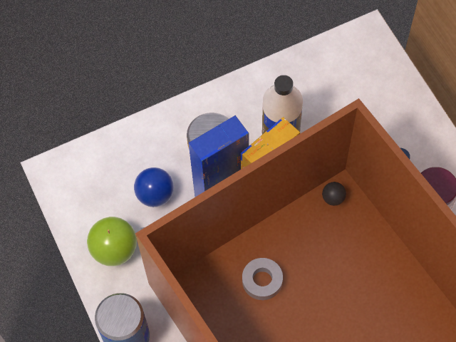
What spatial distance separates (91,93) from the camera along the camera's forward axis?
2.858 m

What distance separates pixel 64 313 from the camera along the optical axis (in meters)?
2.585

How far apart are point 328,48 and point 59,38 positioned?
1267 mm

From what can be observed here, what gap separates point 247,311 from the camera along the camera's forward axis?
165.6 cm

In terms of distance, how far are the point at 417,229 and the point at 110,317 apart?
0.495 meters

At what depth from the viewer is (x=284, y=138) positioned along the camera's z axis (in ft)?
5.274

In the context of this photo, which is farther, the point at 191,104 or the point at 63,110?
the point at 63,110

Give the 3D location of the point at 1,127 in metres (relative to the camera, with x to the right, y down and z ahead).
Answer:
(-0.619, -0.118, 2.816)

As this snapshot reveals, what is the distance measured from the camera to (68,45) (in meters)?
2.926

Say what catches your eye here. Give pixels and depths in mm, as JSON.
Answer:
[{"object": "ball", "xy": [153, 187], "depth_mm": 1687}]

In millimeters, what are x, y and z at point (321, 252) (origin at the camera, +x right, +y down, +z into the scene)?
(155, 135, 1697)

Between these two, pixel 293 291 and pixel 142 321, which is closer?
pixel 142 321

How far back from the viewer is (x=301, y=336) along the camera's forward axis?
5.369 feet

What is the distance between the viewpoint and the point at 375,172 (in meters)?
1.641

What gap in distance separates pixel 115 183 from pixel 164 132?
0.126 metres

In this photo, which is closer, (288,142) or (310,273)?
(288,142)

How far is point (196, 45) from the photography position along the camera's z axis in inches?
114.93

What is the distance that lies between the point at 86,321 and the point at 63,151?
34.98 inches
